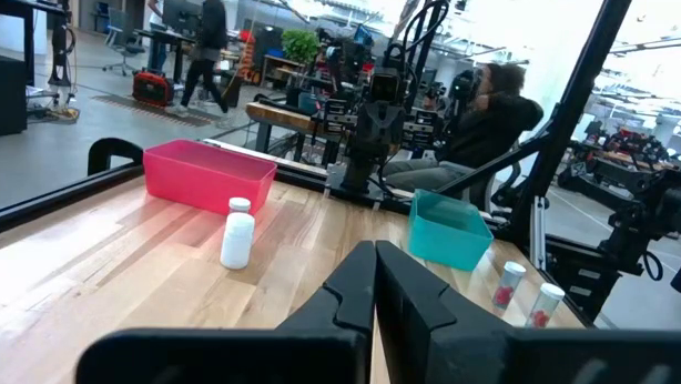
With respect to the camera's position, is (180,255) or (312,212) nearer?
(180,255)

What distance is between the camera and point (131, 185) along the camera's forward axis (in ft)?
1.897

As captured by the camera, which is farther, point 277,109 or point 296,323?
point 277,109

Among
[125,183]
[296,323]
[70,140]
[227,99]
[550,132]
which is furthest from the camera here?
[227,99]

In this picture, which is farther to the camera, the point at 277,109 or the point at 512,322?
the point at 277,109

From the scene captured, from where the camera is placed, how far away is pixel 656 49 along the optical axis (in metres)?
3.593

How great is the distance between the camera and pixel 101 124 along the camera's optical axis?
3.702m

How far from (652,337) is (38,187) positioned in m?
2.948

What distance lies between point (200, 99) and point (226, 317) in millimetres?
5451

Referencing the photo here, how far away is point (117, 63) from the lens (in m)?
5.213

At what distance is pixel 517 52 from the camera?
4.296m

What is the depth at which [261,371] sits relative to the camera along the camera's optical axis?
0.035 metres

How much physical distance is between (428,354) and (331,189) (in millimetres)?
693

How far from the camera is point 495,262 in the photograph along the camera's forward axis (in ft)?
2.127

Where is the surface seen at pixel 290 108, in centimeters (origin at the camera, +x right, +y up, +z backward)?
(-26.8, 44.6, -192.5)

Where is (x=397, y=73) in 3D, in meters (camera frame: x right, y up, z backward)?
(0.099, 0.203, -0.618)

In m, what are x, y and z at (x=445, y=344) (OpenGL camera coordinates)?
(0.016, -0.024, -0.055)

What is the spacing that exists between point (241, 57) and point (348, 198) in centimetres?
430.2

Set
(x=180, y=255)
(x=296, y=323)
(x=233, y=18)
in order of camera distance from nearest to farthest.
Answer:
(x=296, y=323) → (x=180, y=255) → (x=233, y=18)

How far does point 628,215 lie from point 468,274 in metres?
0.451

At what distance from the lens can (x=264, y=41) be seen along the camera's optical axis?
4.419 meters

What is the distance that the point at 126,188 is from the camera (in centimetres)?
57.0

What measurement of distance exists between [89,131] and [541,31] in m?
5.014
